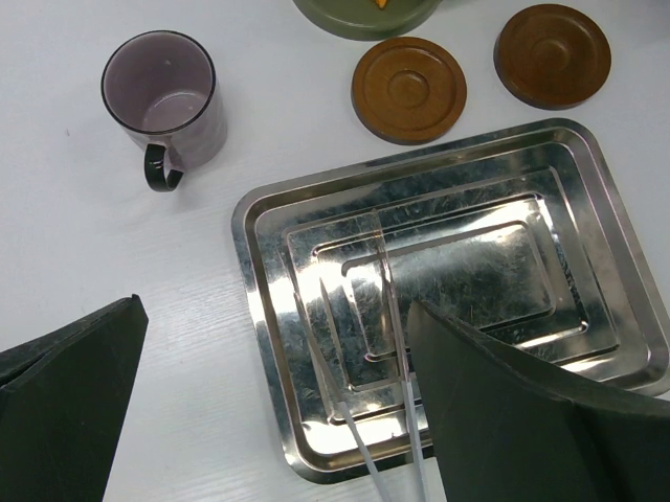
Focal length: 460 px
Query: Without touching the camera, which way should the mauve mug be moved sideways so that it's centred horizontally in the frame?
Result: right
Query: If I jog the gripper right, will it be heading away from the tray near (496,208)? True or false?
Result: false
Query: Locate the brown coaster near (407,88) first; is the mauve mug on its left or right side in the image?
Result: left
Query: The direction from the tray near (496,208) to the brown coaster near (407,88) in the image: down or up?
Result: up
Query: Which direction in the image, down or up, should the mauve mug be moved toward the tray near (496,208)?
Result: down
